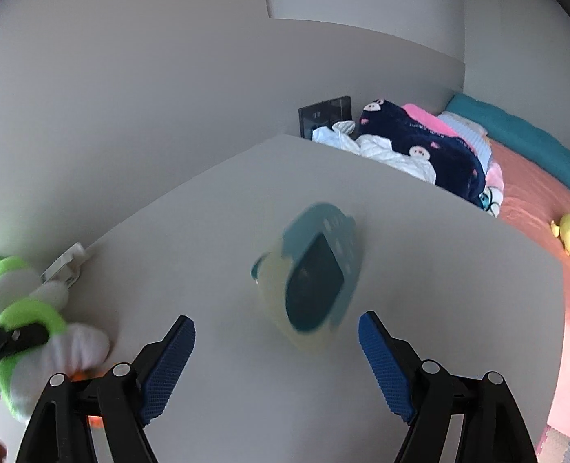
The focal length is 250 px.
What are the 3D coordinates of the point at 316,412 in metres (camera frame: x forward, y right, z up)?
(0.121, 0.020, -0.107)

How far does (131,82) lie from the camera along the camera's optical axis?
0.708 ft

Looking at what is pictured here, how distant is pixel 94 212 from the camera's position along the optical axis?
0.251 metres

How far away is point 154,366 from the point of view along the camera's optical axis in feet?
0.223

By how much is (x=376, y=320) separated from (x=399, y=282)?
0.332 ft

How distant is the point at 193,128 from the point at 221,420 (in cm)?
33.5

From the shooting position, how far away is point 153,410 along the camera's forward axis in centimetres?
5.7

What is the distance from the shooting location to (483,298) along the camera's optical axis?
0.159m

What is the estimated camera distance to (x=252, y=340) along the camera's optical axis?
0.161 m

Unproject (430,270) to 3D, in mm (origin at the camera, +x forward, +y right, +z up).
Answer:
(190, 127, -31)

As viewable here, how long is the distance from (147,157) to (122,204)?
7.1 centimetres

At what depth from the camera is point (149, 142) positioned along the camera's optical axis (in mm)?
272

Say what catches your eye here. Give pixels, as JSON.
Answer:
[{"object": "pink sheet", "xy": [553, 221]}]

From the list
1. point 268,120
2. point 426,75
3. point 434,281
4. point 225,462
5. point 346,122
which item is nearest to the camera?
point 225,462

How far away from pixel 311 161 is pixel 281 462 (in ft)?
1.115

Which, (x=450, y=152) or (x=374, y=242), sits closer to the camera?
(x=374, y=242)

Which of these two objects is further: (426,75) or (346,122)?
(426,75)

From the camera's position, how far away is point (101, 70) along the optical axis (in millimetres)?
180
